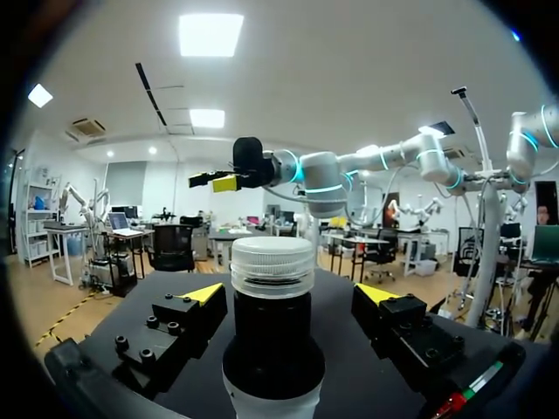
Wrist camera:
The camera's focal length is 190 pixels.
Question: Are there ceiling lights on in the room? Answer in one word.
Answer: Yes

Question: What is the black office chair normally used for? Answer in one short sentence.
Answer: It is used for sitting on, usually at a desk.

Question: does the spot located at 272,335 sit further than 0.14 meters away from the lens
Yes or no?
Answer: No.

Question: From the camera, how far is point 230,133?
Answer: About 2.589 meters.

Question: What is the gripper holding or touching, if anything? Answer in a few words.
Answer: Nothing clearly; its jaws are open.

